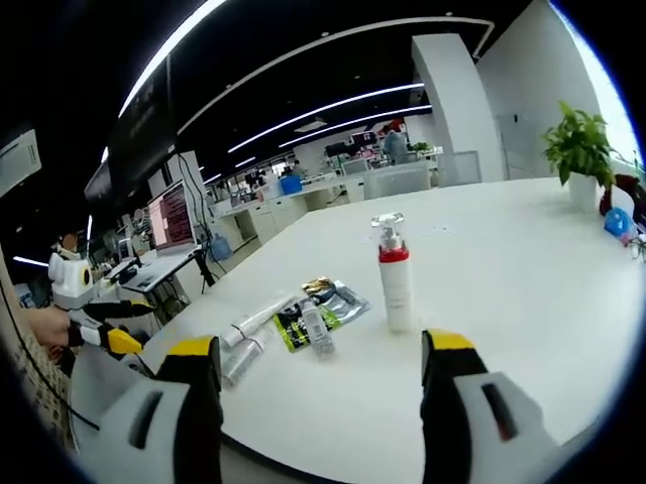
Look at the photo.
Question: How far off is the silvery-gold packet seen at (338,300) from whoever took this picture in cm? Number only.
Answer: 39

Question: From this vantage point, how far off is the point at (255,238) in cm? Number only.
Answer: 415

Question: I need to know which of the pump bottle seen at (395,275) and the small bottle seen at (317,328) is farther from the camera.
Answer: small bottle

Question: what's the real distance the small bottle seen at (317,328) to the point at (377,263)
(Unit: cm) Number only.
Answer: 25

